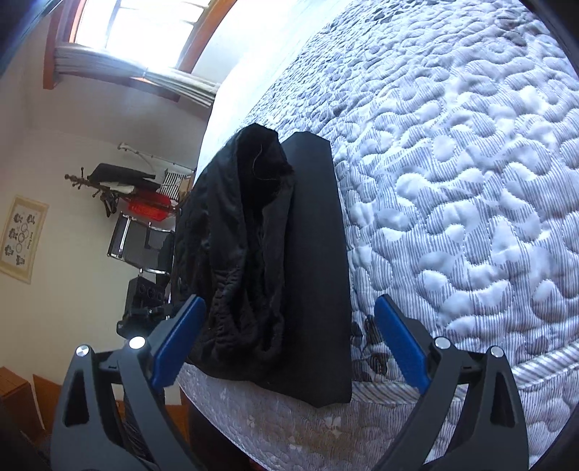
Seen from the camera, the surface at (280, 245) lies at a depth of 15 cm.
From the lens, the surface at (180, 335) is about 8 cm away.
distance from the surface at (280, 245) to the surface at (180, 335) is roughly 8 cm
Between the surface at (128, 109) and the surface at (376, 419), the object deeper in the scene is the surface at (128, 109).
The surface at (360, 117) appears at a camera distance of 18 cm.
